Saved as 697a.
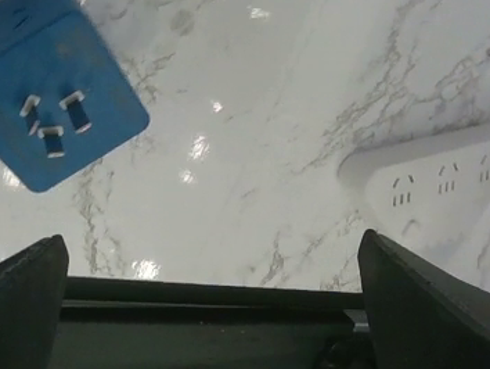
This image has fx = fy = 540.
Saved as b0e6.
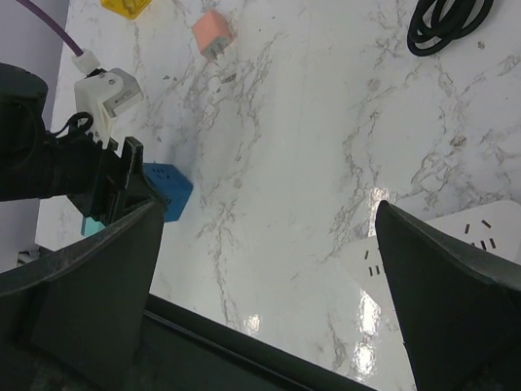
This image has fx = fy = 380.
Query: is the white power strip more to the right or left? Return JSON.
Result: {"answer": "right"}
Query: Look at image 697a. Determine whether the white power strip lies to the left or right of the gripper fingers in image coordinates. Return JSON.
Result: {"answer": "right"}
